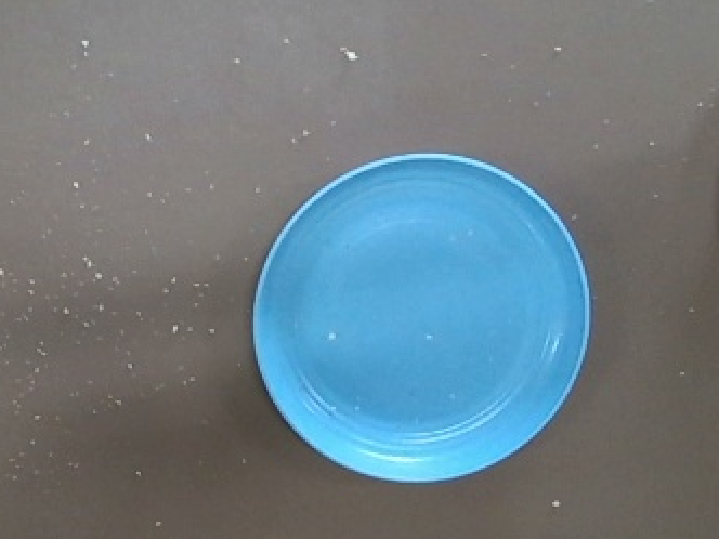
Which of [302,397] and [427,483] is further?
[427,483]

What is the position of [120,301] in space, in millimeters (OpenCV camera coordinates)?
(-146, 20, 497)

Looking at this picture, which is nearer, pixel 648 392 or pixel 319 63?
pixel 319 63

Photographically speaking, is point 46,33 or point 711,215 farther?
point 711,215

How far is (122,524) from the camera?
0.519 metres

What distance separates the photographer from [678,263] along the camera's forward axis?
548 millimetres

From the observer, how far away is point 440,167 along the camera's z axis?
496 mm

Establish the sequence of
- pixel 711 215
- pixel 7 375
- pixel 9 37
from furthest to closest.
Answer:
pixel 711 215 > pixel 7 375 > pixel 9 37

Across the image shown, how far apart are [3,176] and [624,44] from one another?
1.236ft

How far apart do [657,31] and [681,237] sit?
0.125m

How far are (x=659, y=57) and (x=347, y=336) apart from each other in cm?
24.9

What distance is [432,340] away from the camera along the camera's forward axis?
20.62 inches

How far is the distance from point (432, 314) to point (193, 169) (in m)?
0.168

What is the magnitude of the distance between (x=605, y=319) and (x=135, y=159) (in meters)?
0.306

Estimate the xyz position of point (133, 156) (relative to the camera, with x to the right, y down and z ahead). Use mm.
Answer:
(-134, -67, 484)

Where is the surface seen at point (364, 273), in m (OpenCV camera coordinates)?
(0.002, 0.003, 0.510)

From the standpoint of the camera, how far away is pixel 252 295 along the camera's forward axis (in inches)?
20.05

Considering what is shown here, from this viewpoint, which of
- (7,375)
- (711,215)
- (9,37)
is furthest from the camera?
(711,215)

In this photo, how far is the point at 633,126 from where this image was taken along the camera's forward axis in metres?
0.529

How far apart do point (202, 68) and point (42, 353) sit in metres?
0.199

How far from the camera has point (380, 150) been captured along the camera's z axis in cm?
50.7

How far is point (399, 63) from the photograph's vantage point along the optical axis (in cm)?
50.1

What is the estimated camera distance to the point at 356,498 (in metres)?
0.541
